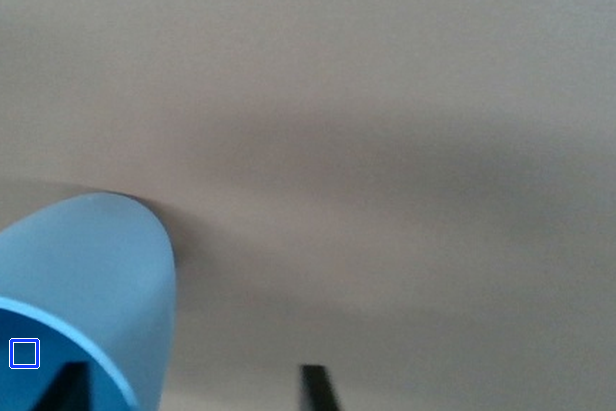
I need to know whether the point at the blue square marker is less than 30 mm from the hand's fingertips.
no

